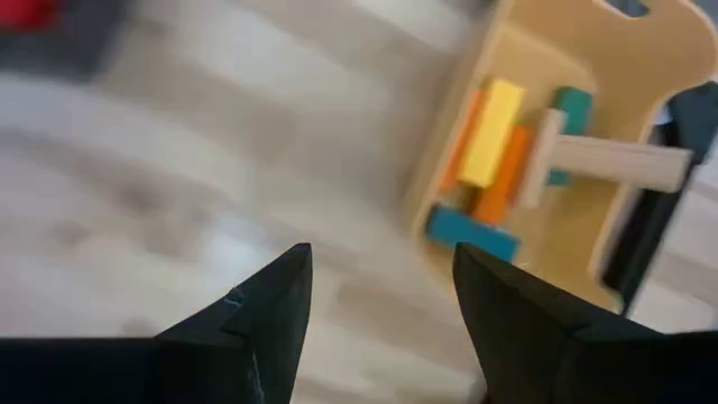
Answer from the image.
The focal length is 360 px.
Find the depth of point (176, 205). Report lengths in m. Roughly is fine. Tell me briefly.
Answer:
The depth of point (176, 205) is 0.24 metres.
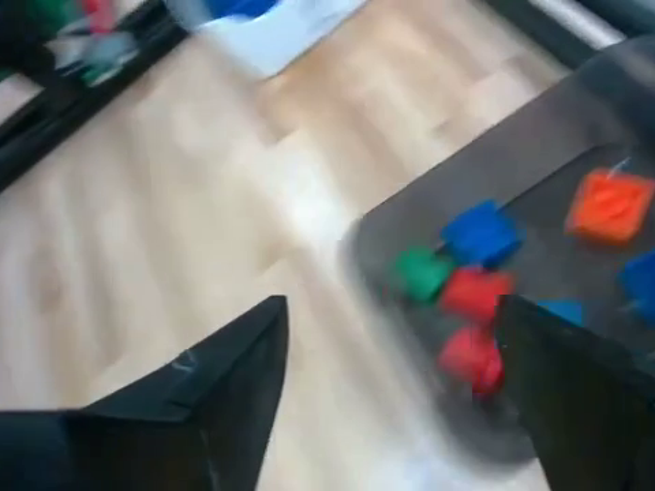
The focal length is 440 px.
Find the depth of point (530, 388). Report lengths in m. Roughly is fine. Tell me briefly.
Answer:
The depth of point (530, 388) is 0.09 metres.
